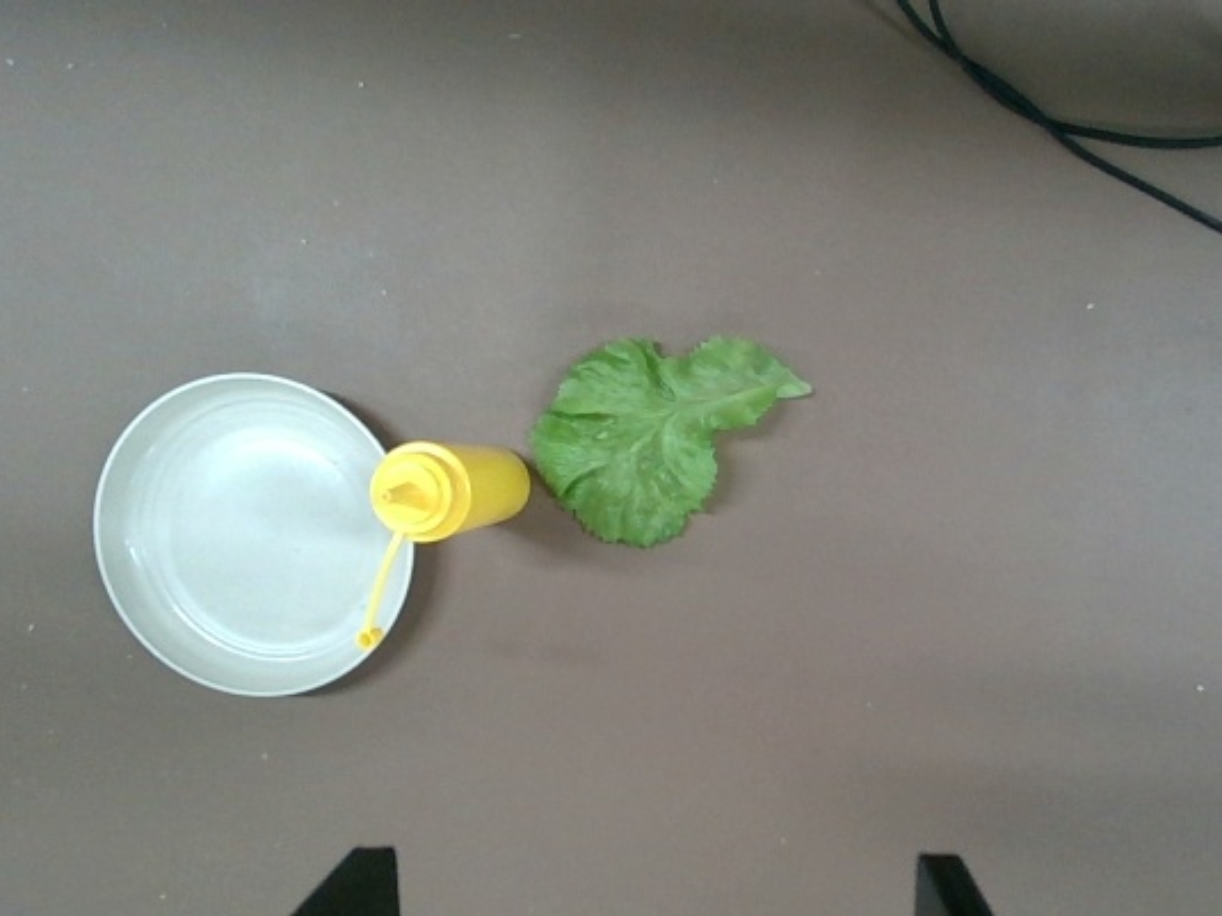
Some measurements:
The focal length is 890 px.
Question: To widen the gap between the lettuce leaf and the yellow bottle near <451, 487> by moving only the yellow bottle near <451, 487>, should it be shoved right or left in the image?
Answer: left

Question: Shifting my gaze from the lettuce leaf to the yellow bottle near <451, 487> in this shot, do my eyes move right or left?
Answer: left

